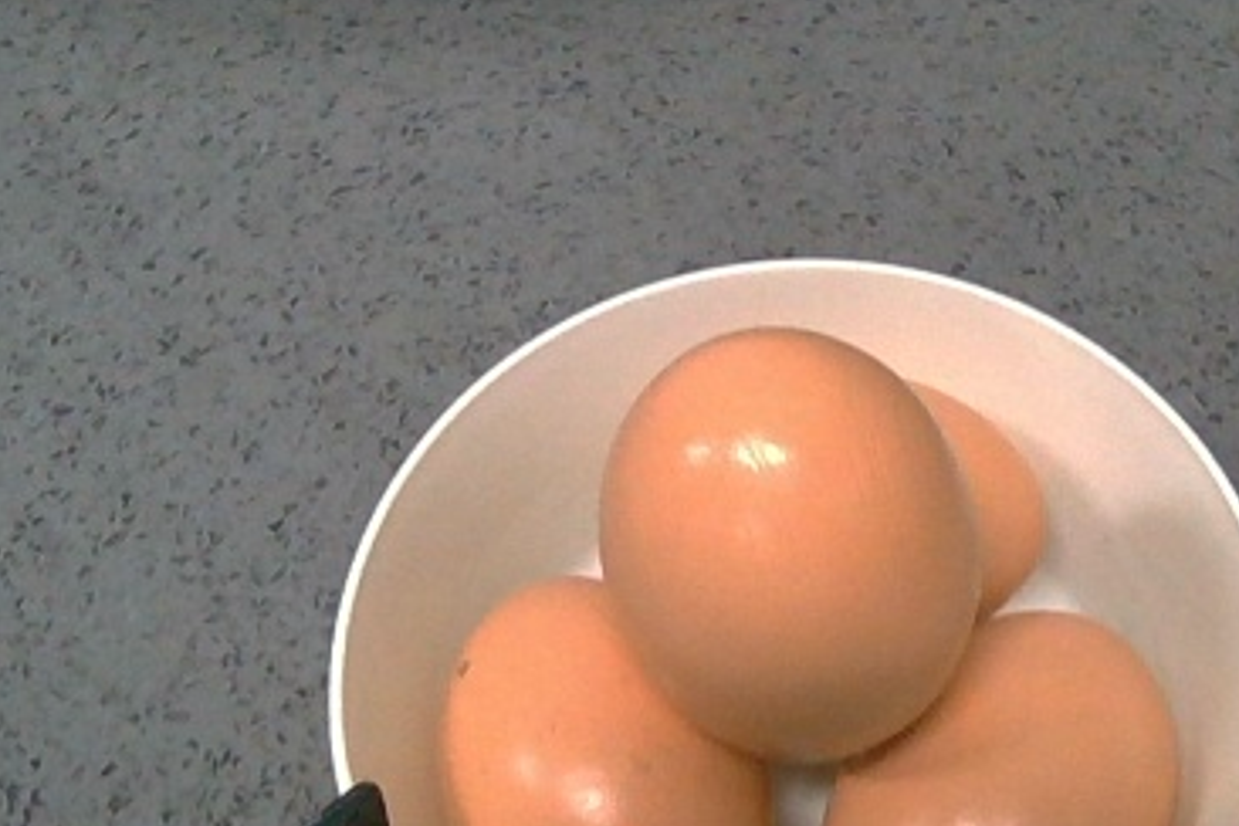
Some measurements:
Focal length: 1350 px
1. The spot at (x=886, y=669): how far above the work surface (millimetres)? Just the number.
61
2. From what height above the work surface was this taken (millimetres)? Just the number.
193
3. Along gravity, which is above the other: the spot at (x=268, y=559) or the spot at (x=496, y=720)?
spot at (x=496, y=720)
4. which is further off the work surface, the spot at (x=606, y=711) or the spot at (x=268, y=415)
spot at (x=606, y=711)
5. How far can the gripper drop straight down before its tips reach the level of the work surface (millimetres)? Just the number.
96
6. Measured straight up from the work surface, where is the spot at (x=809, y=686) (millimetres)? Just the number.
62
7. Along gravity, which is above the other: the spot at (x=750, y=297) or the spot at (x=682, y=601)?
spot at (x=682, y=601)
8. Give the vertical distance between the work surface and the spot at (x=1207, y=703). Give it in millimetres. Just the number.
37
